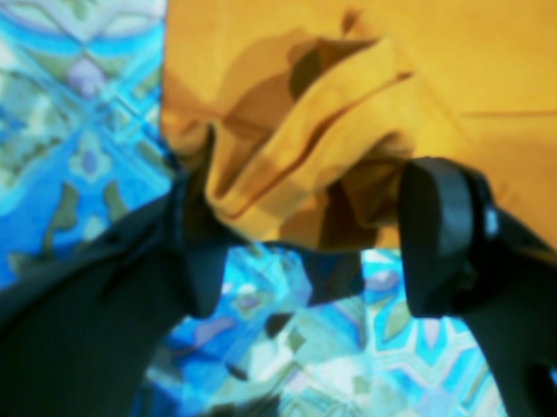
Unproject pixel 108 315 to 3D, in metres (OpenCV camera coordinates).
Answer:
(-0.032, 0.020, 0.076)

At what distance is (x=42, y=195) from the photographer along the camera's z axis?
123 mm

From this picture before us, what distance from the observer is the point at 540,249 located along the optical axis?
70 mm

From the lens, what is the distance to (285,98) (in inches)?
5.30

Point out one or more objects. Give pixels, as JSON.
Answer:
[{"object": "T-shirt", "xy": [307, 161]}]

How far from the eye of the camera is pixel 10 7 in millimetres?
124

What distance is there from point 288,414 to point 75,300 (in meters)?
0.100

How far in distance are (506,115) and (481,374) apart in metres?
0.109

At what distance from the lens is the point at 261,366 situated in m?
0.137

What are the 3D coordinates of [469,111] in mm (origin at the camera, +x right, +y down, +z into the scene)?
(76, -39, 140)

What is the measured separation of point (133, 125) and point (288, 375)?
0.333 feet

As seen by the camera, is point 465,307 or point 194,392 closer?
point 465,307

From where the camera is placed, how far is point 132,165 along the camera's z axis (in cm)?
12.8

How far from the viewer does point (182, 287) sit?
9.2cm

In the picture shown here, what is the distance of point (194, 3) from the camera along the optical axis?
13.2 cm

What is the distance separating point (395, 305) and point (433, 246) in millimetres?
72

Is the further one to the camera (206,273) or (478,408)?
(478,408)

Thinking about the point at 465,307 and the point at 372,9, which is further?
the point at 372,9
